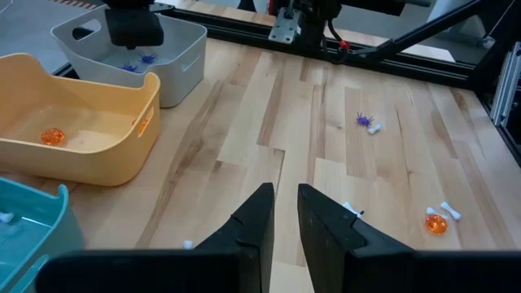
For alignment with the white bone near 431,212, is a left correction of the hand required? no
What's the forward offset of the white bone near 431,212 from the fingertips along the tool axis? 18.7 cm
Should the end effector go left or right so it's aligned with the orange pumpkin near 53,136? left
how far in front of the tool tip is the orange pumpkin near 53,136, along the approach 22.4 cm
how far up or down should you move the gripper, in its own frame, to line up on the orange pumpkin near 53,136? down by 4.4 cm
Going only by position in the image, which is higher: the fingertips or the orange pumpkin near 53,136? the orange pumpkin near 53,136
